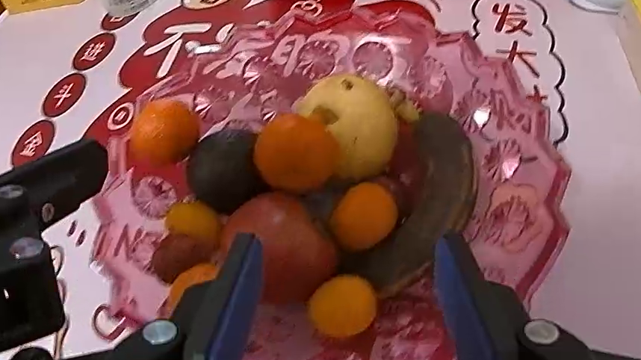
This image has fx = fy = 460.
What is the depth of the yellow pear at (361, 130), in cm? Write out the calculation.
Real span ≈ 6.8 cm
Endpoints: (328, 76), (385, 168)
Span in pixels = sqrt((385 - 328)^2 + (168 - 76)^2) = 108 px
Depth = focal length * real span / span in pixels = 460 * 6.8 / 108 = 29.0 cm
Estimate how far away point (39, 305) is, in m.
0.073
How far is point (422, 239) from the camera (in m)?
0.243
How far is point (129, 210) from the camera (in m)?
0.252
